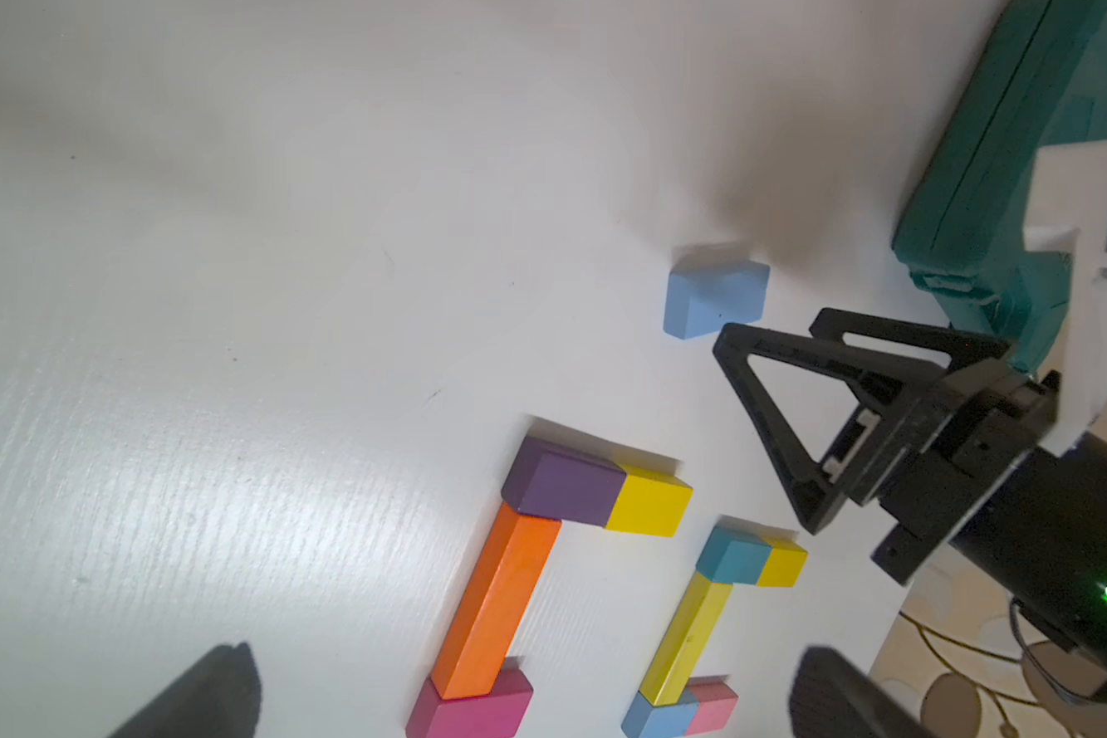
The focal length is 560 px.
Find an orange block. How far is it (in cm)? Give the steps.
Location: (513, 558)
Endpoints: (454, 698), (530, 516)
Size in pixels = sqrt((530 - 454)**2 + (698 - 516)**2) = 197 px
Actual size ~ 8.9 cm
Depth = focal length * actual size / size in pixels = 560 * 8.9 / 197 = 25.3 cm
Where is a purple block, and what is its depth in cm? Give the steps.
Location: (563, 485)
Endpoints: (553, 518), (574, 450)
Size in pixels = sqrt((574 - 553)**2 + (518 - 450)**2) = 71 px
Actual size ~ 3.1 cm
Depth = focal length * actual size / size in pixels = 560 * 3.1 / 71 = 24.5 cm
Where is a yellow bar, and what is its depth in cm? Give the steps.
Location: (702, 603)
Endpoints: (653, 705), (712, 582)
Size in pixels = sqrt((712 - 653)**2 + (705 - 582)**2) = 136 px
Actual size ~ 8.7 cm
Depth = focal length * actual size / size in pixels = 560 * 8.7 / 136 = 35.8 cm
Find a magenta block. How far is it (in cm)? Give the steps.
Location: (453, 724)
Endpoints: (408, 721), (530, 696)
Size in pixels = sqrt((530 - 408)**2 + (721 - 696)**2) = 125 px
Actual size ~ 6.2 cm
Depth = focal length * actual size / size in pixels = 560 * 6.2 / 125 = 27.8 cm
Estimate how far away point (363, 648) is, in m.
0.236
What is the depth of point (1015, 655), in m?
0.640
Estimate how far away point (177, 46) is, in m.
0.143
